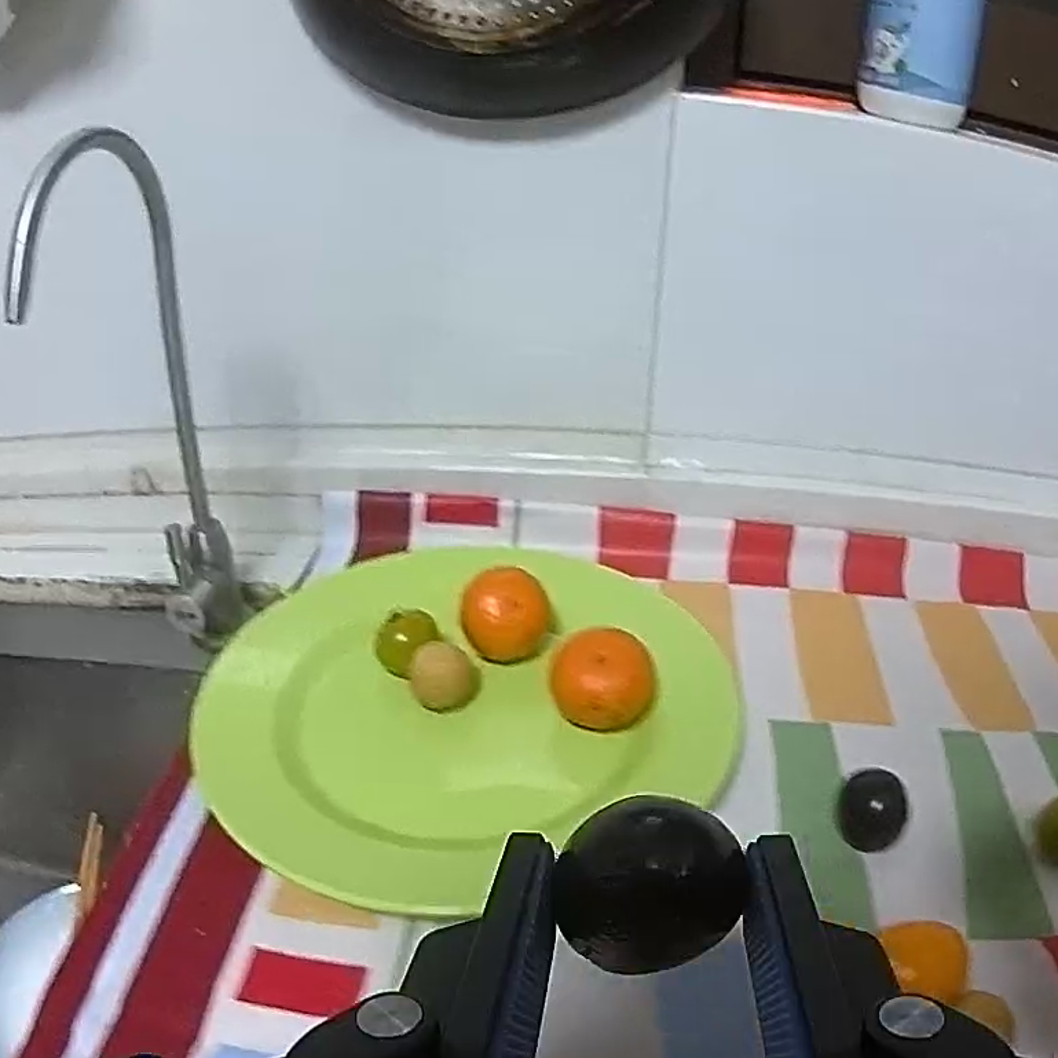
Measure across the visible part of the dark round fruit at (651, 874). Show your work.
Physical span ≈ 2.5 cm
Endpoints: (651, 795), (651, 973)
Span in the image = 973 - 795 = 178 px
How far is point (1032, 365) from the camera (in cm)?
42.0
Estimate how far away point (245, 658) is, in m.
0.333
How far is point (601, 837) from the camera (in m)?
0.113
